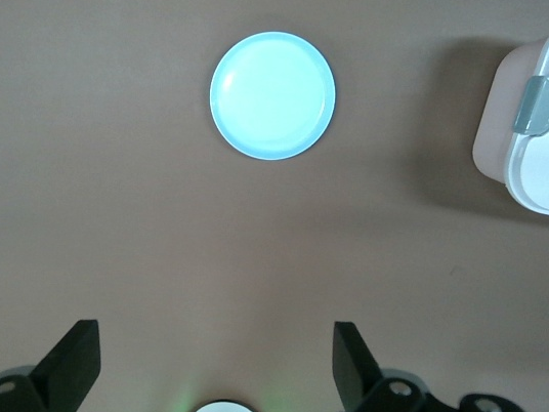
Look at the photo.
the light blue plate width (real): 18.4 cm.
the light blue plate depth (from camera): 59.4 cm.
